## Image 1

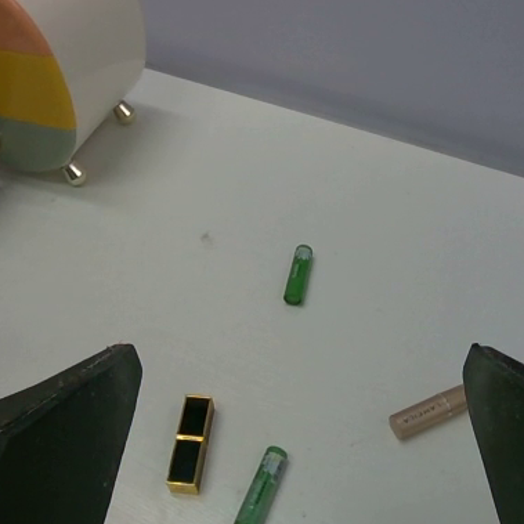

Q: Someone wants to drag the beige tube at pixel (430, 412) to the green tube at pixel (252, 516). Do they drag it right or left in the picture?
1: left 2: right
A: 1
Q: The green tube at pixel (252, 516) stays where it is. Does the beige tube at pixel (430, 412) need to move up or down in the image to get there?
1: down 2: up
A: 1
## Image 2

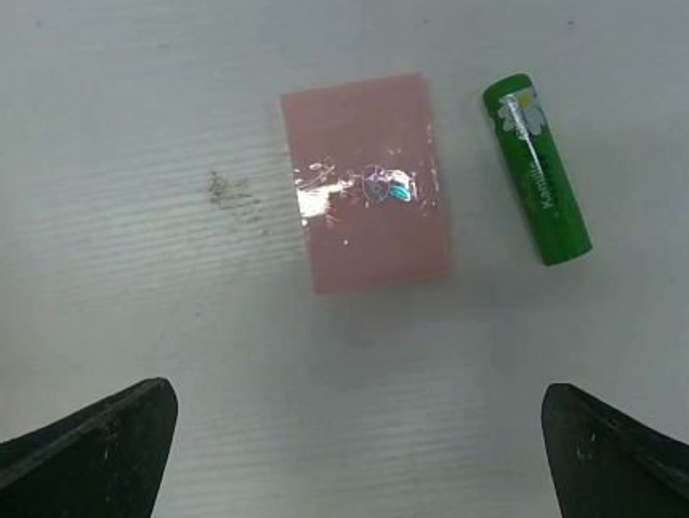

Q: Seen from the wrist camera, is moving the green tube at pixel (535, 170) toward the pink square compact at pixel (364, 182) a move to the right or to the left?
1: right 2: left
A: 2
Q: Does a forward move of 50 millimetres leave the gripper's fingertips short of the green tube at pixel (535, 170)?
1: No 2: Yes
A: 2
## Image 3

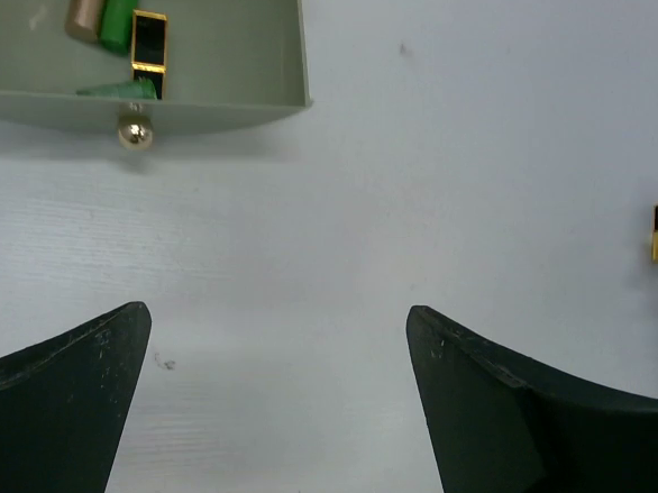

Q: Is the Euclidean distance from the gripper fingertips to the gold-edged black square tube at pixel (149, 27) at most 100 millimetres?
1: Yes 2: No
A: 2
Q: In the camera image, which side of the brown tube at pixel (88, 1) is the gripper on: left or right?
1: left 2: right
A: 2
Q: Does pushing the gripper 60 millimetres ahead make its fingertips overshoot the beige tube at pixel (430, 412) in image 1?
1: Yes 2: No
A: 2
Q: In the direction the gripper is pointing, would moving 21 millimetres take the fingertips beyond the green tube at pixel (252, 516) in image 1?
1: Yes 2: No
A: 2
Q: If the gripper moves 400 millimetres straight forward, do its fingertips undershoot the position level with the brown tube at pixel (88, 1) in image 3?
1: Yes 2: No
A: 2
